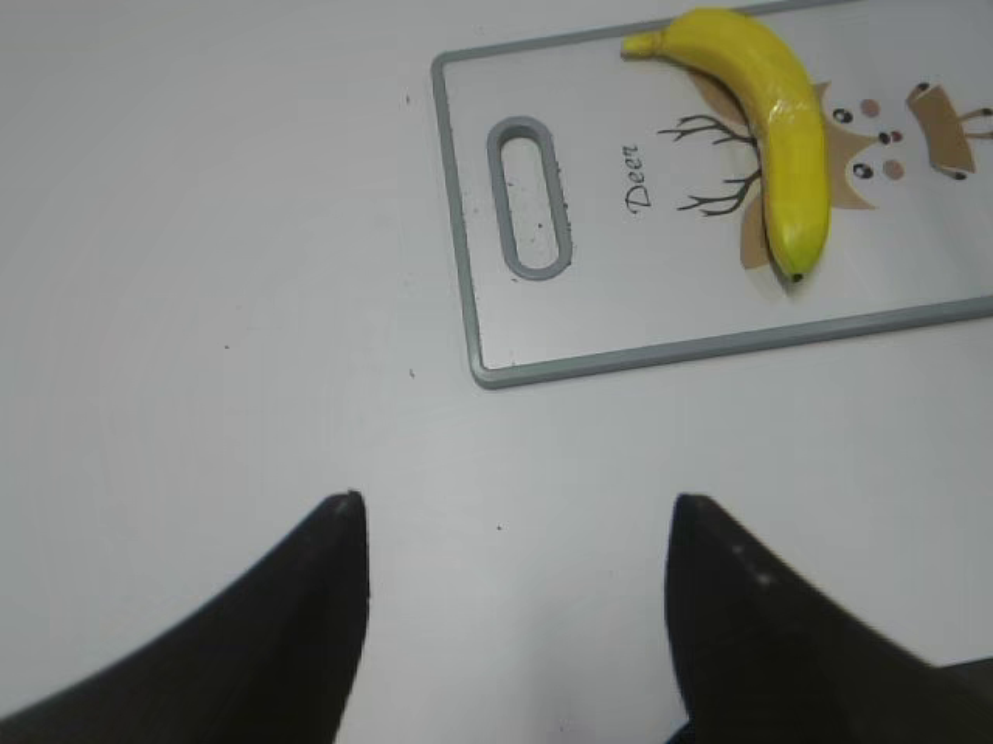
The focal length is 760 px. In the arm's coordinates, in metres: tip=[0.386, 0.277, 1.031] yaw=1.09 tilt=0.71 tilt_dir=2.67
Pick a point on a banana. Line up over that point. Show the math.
Banana: at (725, 45)
Going straight down, the gripper lands at: (509, 609)
Offset right in the picture: about 0.126 m
Offset up in the picture: about 0.320 m
Picture right, in the arm's axes = (cos(yaw), sin(yaw)) = (cos(1.09), sin(1.09)) = (0.462, 0.887)
Picture up, in the arm's axes = (-sin(yaw), cos(yaw)) = (-0.887, 0.462)
Move = offset right * picture right + offset up * picture up = 0.126 * (0.462, 0.887) + 0.320 * (-0.887, 0.462) = (-0.226, 0.260) m
New position = tip + move = (0.386, 0.277) + (-0.226, 0.260) = (0.160, 0.537) m
Distance to move = sqrt((-0.226)^2 + 0.260^2) = 0.344 m
Lined up before the move (within 0.02 m)? 0.344 >= 0.02, so no
